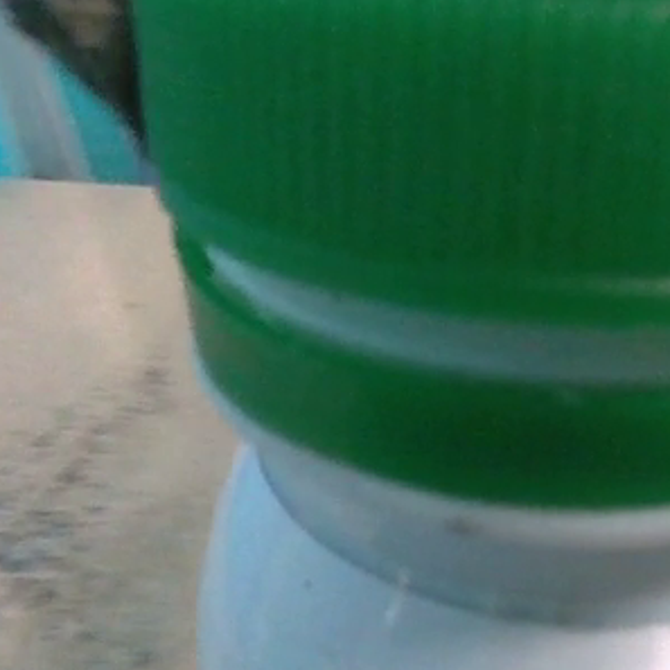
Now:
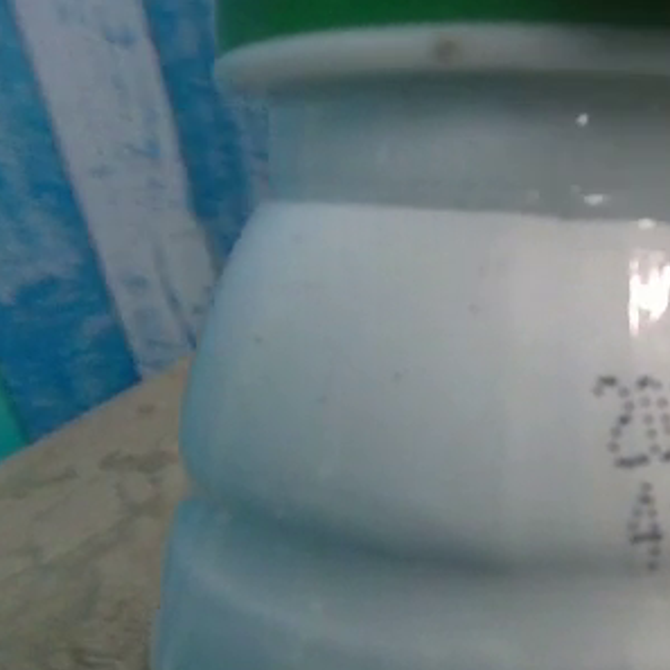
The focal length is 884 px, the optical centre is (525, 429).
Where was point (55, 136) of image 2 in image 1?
out of view
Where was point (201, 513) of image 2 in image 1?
moved
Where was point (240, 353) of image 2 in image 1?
moved
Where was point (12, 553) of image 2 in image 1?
out of view
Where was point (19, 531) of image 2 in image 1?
out of view
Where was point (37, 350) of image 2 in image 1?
out of view
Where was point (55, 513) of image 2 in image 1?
out of view
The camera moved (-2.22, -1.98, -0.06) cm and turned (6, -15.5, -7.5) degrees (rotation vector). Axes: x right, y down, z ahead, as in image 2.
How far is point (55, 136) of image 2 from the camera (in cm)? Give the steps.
Match in image 1: out of view, so can't triangulate
Depth by eye: about 56.9 cm
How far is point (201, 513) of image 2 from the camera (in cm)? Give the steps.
Match in image 1: it moved, so can't triangulate
Depth by eye: about 6.7 cm
